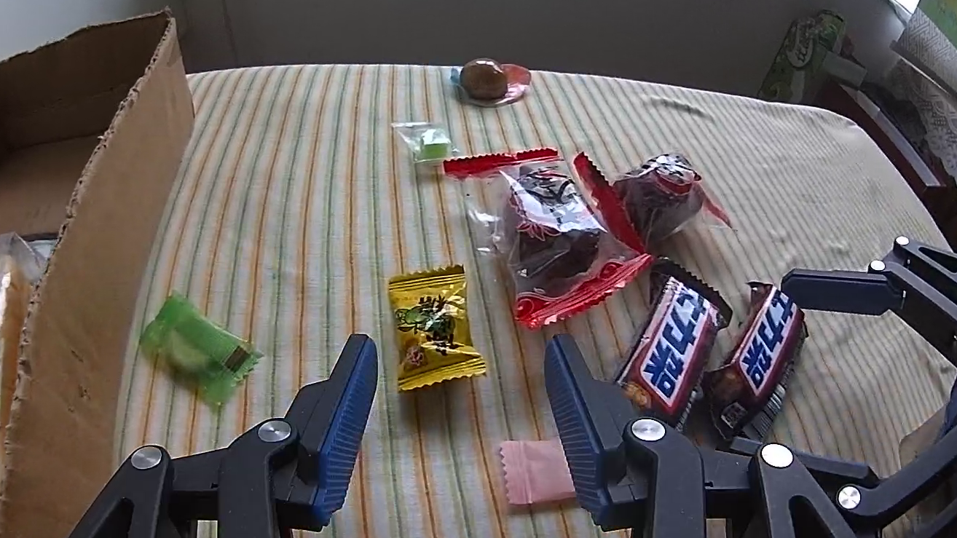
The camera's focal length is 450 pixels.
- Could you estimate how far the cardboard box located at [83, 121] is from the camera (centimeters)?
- 18.5cm or so.
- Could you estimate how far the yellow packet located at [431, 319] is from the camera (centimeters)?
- 14.4cm or so.
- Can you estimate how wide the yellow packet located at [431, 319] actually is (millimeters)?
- About 24mm, judging by the image.
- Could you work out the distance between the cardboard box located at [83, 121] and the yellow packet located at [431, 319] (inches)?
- Around 9.1in, point to point.
